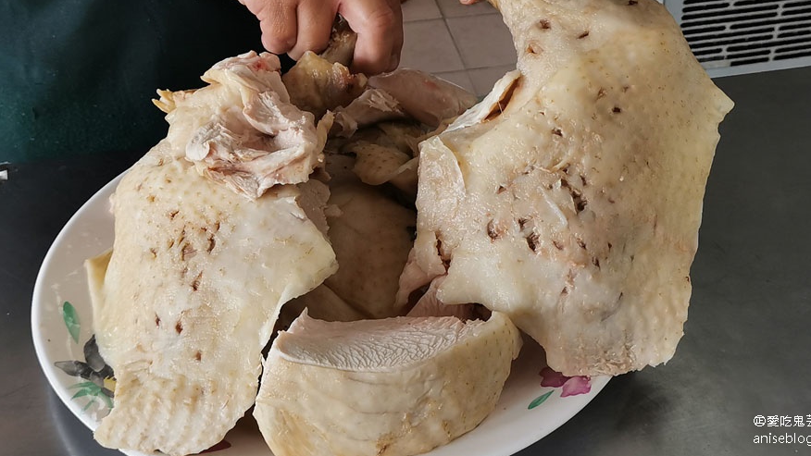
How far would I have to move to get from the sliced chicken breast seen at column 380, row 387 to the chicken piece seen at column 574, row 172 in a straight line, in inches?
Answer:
5.7 in
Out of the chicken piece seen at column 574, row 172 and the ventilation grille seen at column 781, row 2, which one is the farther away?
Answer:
the ventilation grille
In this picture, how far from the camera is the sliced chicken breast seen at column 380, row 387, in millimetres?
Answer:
686 mm
